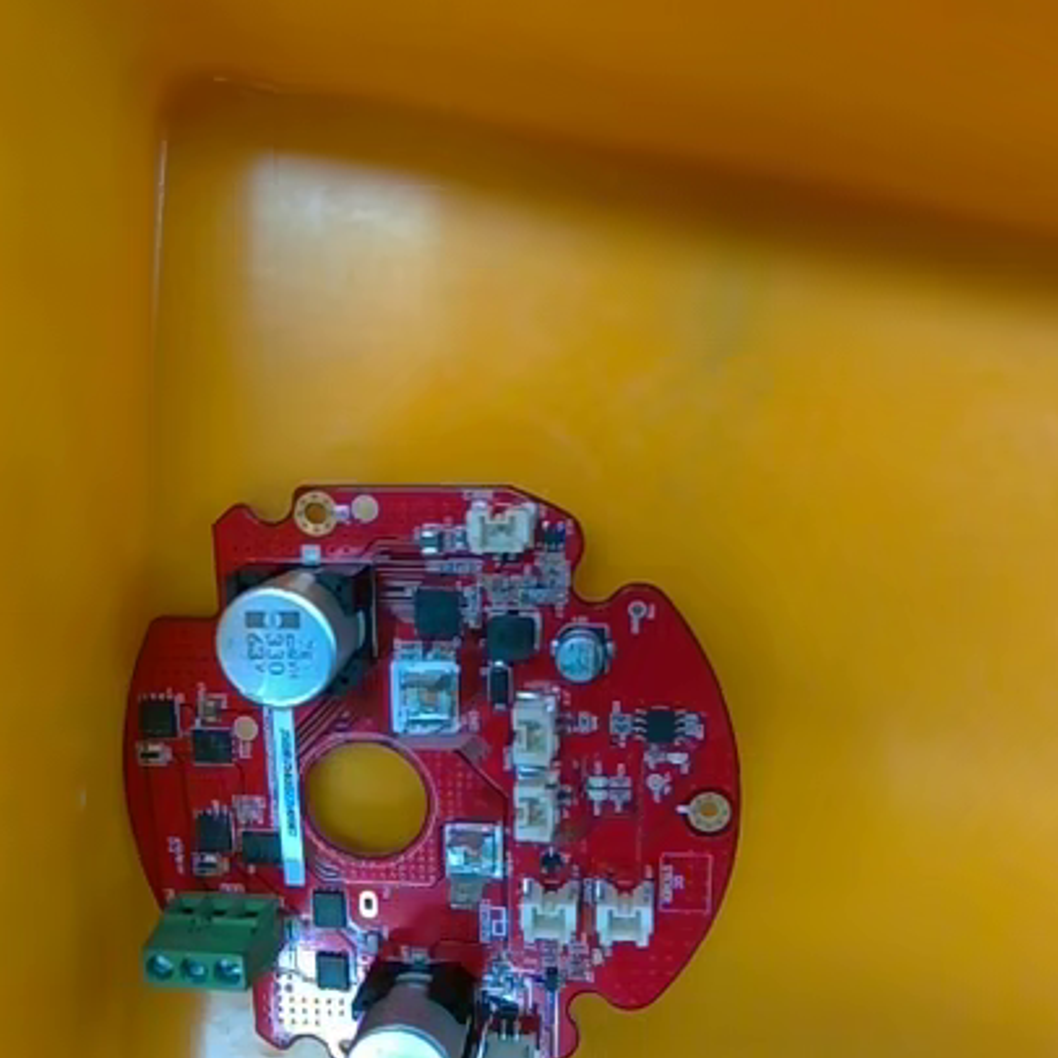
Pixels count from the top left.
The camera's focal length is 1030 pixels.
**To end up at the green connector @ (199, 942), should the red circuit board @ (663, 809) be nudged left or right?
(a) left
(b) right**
(a)

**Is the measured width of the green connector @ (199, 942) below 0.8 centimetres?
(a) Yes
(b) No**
(b)

